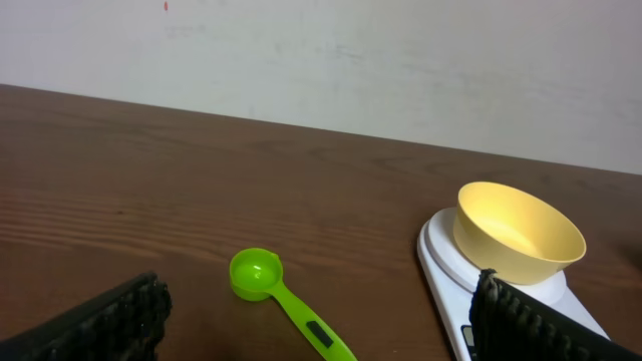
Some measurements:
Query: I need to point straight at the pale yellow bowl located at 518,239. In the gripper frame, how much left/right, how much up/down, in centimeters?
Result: The alignment correction needed for the pale yellow bowl located at 518,239 in the gripper frame is 21.4 centimeters to the right and 14.2 centimeters down.
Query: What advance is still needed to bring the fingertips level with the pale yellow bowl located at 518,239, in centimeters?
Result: Close to 22.1 centimeters.
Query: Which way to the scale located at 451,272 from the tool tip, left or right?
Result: I'd say right.
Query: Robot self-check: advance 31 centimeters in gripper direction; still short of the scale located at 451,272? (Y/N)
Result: N
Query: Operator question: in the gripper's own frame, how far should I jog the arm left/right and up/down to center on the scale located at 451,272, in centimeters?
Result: The sideways and vertical offset from the gripper's axis to the scale located at 451,272 is 12.3 centimeters to the right and 14.3 centimeters down.
